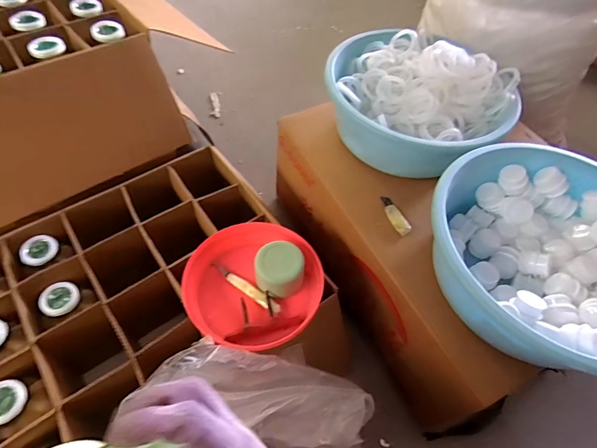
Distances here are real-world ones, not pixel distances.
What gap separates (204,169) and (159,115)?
0.15 metres

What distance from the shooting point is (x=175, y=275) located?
2.220ft

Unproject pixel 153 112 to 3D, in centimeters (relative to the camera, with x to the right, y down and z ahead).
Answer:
(-31.1, -24.0, 81.0)

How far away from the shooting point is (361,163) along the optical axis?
0.76 metres

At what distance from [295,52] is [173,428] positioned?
161.1 centimetres

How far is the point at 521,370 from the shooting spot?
542 mm

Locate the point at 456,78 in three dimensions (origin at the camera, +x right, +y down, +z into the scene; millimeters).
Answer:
(307, -281, 726)

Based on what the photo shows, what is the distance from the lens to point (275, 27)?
1.68 m

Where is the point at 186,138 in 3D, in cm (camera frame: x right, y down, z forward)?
(-25.1, -19.3, 84.5)

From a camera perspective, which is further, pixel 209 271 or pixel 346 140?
pixel 346 140

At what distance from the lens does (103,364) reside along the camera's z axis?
74.5cm

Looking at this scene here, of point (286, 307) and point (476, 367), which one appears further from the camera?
point (286, 307)

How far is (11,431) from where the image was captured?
548 mm

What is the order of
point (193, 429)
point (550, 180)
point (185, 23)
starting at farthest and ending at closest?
point (185, 23)
point (550, 180)
point (193, 429)

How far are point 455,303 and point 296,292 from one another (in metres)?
0.26

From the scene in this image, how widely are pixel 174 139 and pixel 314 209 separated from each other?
0.35 m

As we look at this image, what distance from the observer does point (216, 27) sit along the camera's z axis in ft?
5.20

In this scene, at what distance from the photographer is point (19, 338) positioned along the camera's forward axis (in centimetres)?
61.4

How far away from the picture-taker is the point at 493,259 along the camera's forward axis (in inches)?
25.12

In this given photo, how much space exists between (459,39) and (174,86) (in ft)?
3.19

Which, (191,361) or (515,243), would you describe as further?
(515,243)

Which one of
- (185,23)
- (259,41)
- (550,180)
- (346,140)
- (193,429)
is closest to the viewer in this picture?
(193,429)

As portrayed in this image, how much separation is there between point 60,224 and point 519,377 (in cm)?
82.8
